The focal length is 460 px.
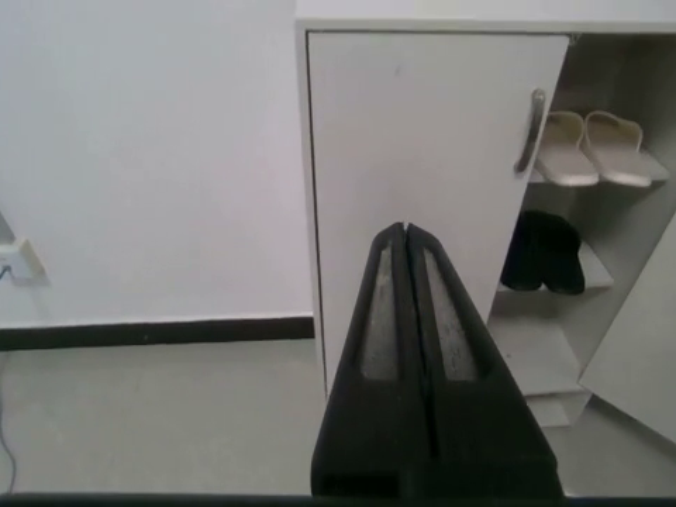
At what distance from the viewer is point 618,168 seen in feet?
1.847

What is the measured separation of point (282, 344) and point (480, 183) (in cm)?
65.7

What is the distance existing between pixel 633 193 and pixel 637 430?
53.8 centimetres

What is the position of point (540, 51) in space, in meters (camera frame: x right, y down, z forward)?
(0.182, -0.183, 0.409)

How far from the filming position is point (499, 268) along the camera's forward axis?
57.6 centimetres

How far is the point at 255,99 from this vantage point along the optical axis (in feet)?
2.301

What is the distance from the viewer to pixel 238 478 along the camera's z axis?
83.7 cm

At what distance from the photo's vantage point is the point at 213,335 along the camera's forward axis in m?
1.014

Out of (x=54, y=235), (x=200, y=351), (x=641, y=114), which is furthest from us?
(x=200, y=351)

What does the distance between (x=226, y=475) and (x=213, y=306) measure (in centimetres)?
32.3

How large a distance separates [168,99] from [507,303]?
0.727 m

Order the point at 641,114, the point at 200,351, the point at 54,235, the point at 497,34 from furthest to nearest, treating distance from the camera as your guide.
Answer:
the point at 200,351 → the point at 54,235 → the point at 641,114 → the point at 497,34

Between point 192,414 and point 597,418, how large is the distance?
0.818m

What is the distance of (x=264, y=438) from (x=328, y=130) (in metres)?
0.653

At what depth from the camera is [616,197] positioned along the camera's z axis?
696 millimetres

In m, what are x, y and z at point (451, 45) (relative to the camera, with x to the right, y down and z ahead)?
(0.099, -0.182, 0.402)

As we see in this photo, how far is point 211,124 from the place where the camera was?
0.726 m

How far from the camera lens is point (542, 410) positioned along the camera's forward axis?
0.887 m

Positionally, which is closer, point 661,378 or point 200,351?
point 661,378

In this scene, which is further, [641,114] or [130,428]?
[130,428]

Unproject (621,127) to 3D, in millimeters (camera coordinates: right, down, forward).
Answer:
(387, -172, 610)

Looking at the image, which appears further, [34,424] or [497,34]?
[34,424]

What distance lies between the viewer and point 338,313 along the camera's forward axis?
0.615 m
